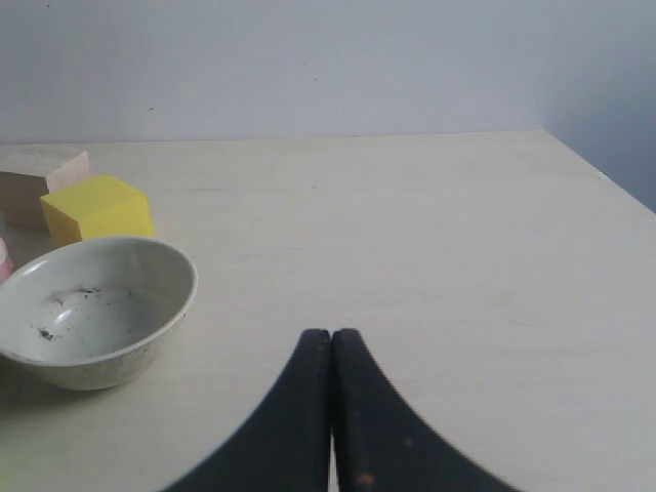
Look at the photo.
How do the spot at pixel [597, 222] and the spot at pixel [573, 288] compare, which is closer to the camera?
The spot at pixel [573, 288].
What depth does the camera see the spot at pixel [88, 85] at (millimetres)?
645 mm.
What's the additional depth of the spot at pixel [418, 217] compared with the spot at pixel [79, 208] (millimetres)?
97 mm.
What's the z-distance of the spot at pixel [352, 180] from the camera (millimetres)?
585 mm.
